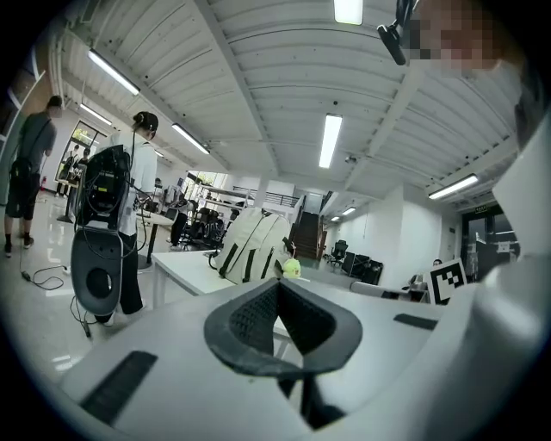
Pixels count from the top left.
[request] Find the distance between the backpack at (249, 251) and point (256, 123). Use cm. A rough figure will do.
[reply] 226 centimetres
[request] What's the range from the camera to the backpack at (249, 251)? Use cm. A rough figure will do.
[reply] 57 centimetres
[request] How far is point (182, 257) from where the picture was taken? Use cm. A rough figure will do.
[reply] 62 centimetres
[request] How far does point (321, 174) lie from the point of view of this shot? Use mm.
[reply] 3546 millimetres
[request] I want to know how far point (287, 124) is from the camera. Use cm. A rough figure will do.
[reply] 205 centimetres
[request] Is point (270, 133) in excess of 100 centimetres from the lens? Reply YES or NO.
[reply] YES
